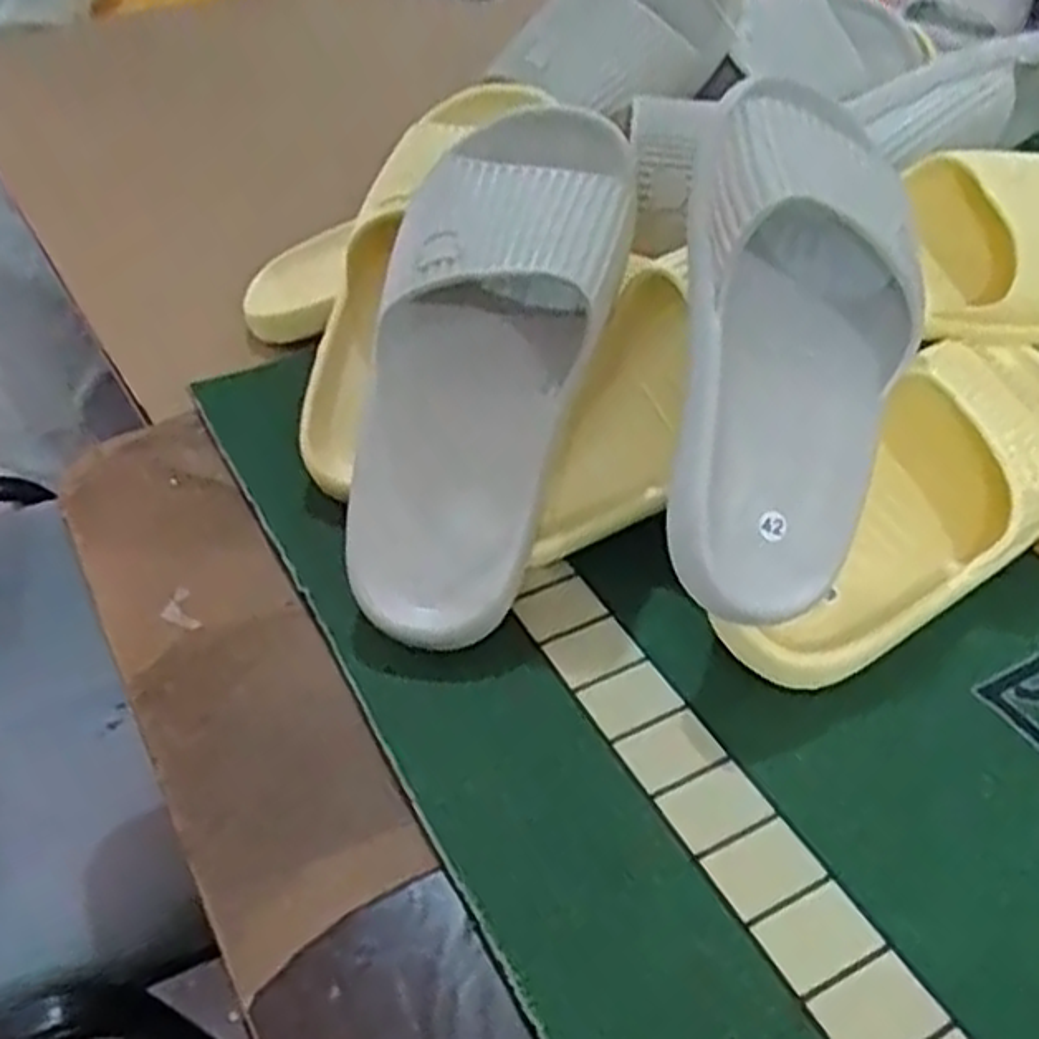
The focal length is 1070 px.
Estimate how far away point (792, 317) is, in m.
0.417
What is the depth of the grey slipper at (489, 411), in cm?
48.9
